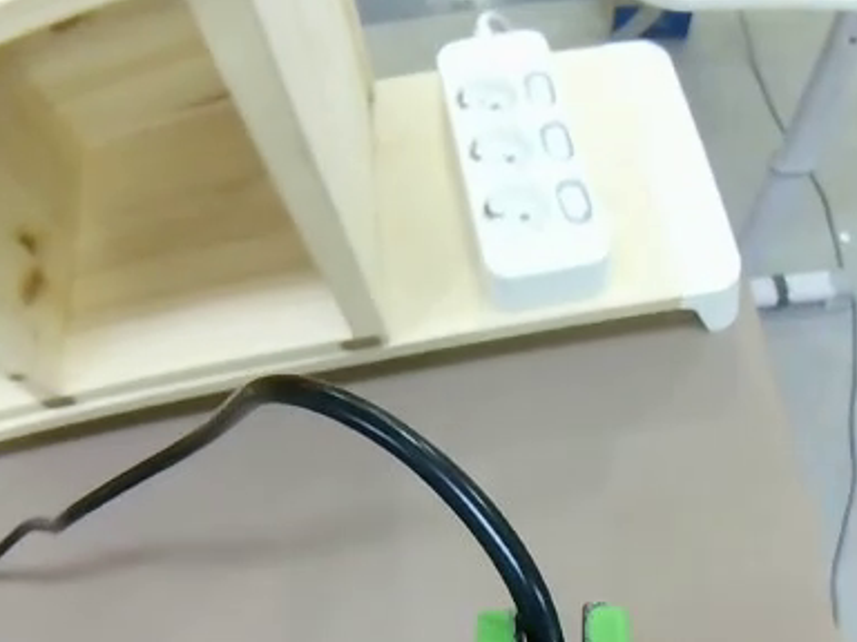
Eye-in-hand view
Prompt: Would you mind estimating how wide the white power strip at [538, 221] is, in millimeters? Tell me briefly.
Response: The white power strip at [538, 221] is roughly 66 millimeters across.

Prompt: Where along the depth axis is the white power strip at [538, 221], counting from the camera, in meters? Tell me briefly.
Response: The white power strip at [538, 221] lies at roughly 0.424 meters from the camera.

